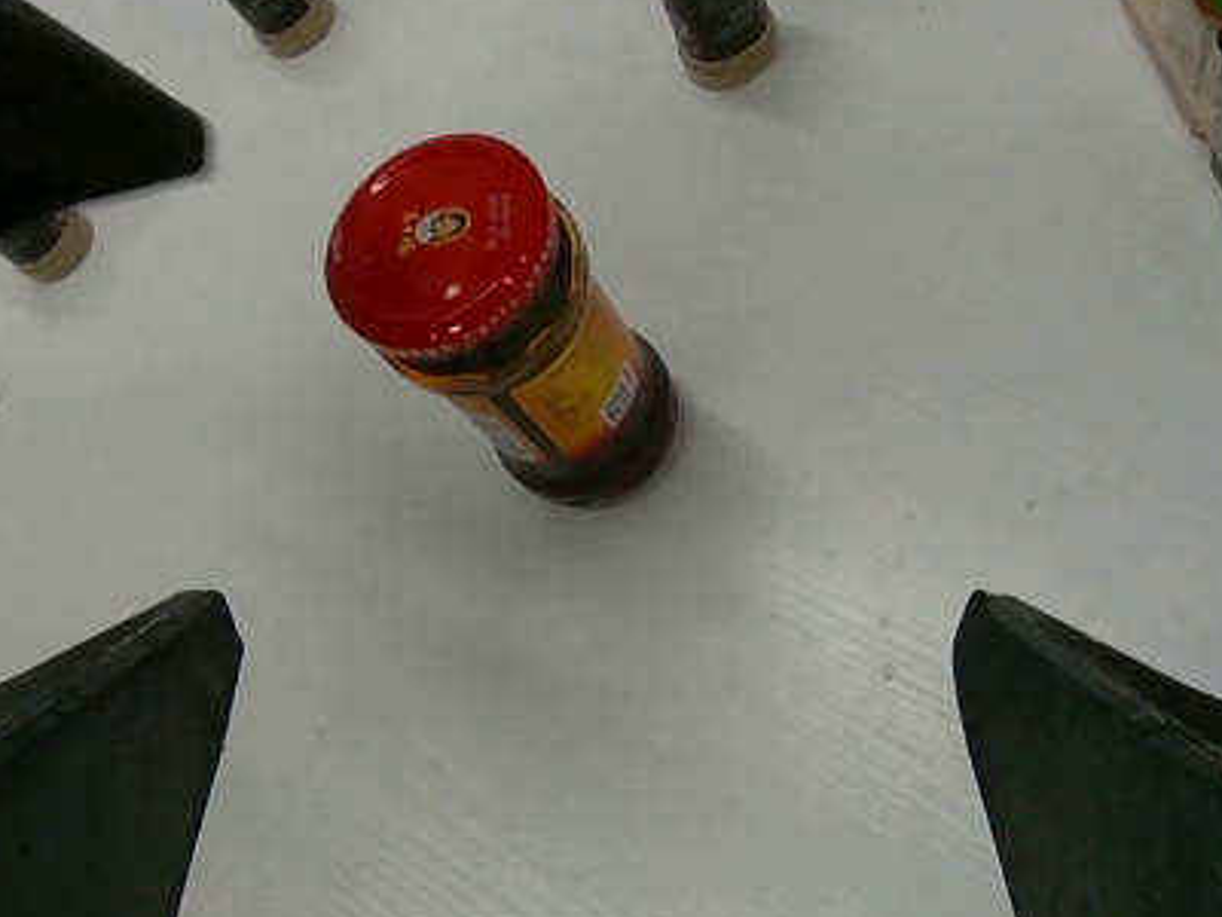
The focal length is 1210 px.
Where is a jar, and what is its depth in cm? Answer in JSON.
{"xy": [511, 325], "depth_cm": 31.0}
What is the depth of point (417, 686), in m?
0.416
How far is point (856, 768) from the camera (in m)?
0.357
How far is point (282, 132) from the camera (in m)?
0.545
